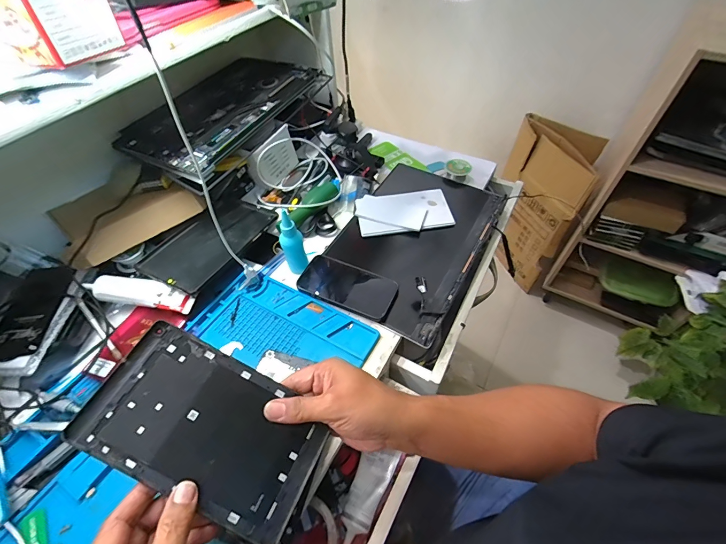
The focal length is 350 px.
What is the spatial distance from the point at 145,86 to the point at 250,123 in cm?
20.2

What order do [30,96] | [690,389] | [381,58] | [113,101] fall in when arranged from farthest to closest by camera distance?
1. [381,58]
2. [690,389]
3. [113,101]
4. [30,96]

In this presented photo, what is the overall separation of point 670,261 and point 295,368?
3.646 feet

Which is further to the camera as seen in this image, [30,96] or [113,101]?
[113,101]

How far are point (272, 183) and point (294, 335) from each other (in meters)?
0.348

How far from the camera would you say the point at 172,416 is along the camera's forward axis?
1.074 ft

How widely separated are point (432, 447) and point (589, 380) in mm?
1103

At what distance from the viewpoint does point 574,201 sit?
1063 mm

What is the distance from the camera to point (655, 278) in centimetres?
104.3

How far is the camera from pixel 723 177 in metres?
0.791

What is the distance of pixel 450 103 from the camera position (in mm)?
1573

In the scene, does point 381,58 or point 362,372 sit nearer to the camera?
point 362,372

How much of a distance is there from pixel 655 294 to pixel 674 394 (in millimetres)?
346

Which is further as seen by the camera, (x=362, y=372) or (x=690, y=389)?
(x=690, y=389)

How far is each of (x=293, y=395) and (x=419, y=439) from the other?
0.437ft

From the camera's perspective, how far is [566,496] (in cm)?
27.0

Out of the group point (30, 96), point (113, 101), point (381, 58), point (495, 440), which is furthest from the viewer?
point (381, 58)

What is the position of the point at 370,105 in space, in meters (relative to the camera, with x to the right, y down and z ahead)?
(0.037, -0.797, 1.674)

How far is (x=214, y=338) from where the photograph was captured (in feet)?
1.638

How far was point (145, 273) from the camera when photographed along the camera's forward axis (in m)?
0.527

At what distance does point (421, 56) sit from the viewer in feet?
4.617

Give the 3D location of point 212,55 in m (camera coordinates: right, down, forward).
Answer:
(-0.314, -0.451, 0.730)

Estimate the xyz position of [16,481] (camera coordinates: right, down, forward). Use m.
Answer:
(-0.386, 0.233, 0.390)
